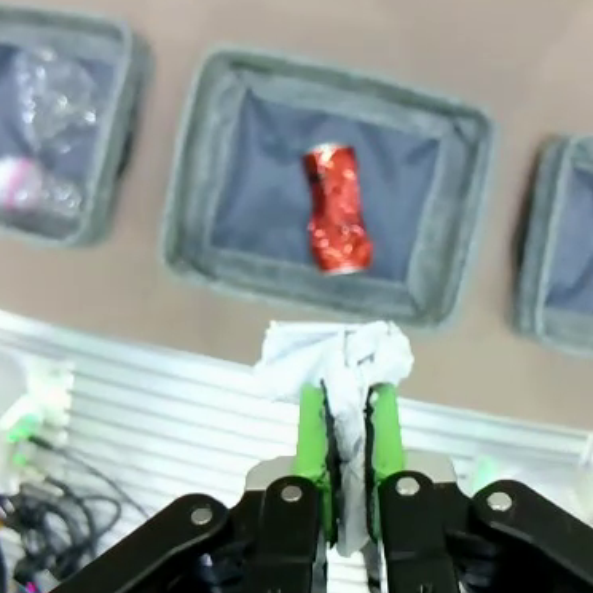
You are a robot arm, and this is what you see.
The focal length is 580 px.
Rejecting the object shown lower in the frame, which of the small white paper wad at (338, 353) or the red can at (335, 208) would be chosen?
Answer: the red can
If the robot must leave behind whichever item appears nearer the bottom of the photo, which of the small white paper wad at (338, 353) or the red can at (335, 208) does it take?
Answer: the red can
